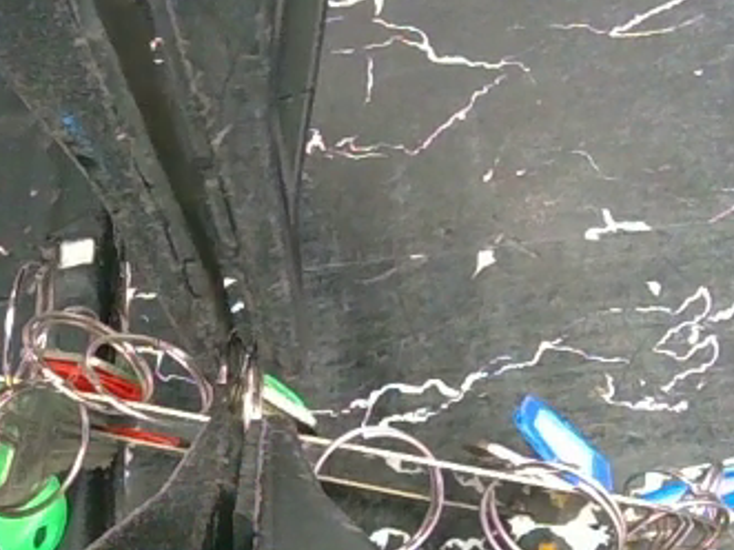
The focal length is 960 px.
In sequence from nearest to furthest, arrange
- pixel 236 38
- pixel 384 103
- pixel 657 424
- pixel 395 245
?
pixel 236 38
pixel 657 424
pixel 395 245
pixel 384 103

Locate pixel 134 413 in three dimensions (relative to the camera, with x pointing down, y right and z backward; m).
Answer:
(0.035, -0.060, -0.241)

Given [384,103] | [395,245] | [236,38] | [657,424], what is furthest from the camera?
[384,103]

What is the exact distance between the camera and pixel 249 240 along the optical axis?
12.8cm

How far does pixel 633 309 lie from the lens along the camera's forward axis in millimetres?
246

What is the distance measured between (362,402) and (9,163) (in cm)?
13.4

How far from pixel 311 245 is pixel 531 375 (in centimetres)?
6.8

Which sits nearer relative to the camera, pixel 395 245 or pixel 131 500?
pixel 131 500

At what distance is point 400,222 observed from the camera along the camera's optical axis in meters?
0.263

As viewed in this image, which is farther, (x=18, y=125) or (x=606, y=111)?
(x=18, y=125)

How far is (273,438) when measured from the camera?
12.8 centimetres

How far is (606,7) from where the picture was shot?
0.945ft

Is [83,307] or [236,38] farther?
[83,307]

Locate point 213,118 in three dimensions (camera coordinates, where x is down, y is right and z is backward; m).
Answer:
(-0.019, -0.019, -0.119)

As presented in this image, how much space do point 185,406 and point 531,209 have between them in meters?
0.105

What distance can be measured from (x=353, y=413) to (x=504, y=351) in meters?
0.041

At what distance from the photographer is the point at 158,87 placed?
131 millimetres

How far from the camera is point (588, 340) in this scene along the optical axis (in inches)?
9.57

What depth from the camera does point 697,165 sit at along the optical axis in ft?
0.861

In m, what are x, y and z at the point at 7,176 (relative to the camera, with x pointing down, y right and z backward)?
(-0.030, -0.109, -0.285)

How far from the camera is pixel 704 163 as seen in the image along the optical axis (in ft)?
0.861

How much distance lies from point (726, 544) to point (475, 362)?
2.77 inches
